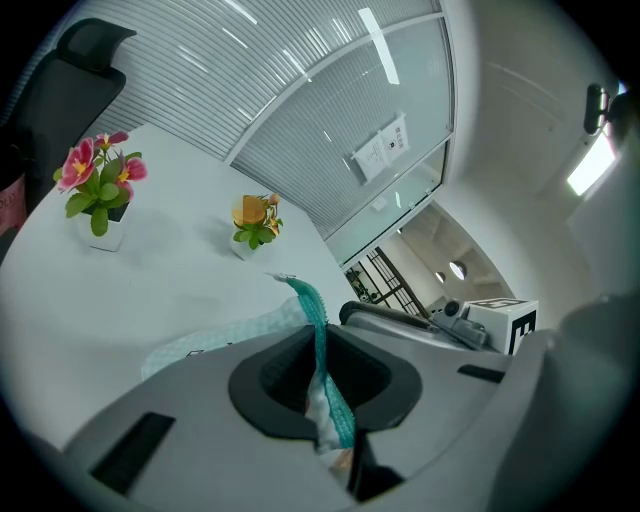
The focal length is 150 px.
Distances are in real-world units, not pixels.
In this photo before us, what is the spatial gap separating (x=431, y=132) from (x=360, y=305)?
164.7 cm

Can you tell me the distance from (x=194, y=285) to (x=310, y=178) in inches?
34.43

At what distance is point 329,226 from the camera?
4.524 feet

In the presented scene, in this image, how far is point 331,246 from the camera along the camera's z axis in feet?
6.657

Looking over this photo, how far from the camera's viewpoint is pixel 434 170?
152.4 centimetres

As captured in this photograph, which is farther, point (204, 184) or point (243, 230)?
point (204, 184)

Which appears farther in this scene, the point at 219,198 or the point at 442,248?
the point at 442,248

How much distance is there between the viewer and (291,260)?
489mm

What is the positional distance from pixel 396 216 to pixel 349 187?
1275mm

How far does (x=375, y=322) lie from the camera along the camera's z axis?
0.329 ft

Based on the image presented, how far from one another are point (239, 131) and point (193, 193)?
417mm

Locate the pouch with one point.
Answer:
(225, 337)

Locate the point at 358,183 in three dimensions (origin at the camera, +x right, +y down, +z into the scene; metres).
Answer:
(0.314, -0.547, 1.100)

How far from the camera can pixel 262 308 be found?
0.282 meters

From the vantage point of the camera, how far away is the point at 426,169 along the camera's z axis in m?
1.464

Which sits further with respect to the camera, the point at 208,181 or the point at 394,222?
the point at 394,222

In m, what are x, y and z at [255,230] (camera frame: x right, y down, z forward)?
(-0.117, -0.042, 0.267)

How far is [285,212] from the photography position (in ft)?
2.422
